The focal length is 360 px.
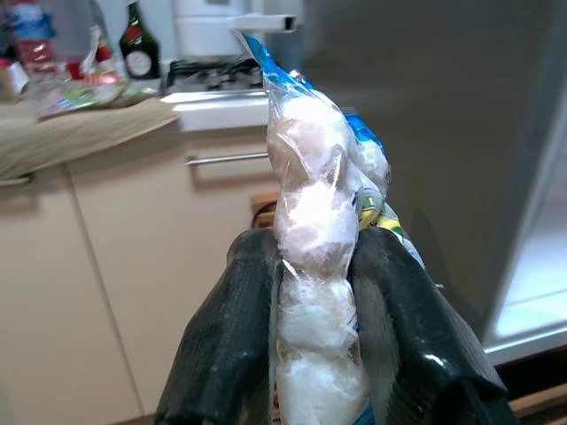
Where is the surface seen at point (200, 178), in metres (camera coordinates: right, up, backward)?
(-0.153, 0.062, -0.630)

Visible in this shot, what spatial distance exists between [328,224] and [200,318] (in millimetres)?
35

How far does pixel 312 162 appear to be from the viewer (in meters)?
0.09

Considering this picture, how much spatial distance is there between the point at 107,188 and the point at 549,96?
0.59m

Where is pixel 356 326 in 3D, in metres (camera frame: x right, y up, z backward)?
(0.016, -0.026, -0.085)

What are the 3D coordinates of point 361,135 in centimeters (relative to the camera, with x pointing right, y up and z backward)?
(2.7, 2.9, -13.3)

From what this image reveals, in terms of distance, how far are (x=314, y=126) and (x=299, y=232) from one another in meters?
0.03

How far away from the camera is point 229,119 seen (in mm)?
592

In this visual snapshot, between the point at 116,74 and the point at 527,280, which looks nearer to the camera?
the point at 527,280

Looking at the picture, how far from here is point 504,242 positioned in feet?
0.84

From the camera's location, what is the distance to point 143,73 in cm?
92.9

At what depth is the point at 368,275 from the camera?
0.261 ft

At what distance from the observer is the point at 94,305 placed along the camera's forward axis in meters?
0.68

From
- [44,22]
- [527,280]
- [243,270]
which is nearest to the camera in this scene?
[243,270]

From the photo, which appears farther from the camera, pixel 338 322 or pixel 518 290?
pixel 518 290

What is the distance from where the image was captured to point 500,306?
0.29 m

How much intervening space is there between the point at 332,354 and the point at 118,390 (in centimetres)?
90.2

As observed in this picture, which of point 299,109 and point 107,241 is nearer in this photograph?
point 299,109

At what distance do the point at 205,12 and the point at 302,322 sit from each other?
89.1 centimetres

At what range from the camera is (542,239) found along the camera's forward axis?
0.27m

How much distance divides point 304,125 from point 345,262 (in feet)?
0.12

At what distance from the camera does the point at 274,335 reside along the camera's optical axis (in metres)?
0.07

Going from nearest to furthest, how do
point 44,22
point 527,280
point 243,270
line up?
1. point 243,270
2. point 527,280
3. point 44,22
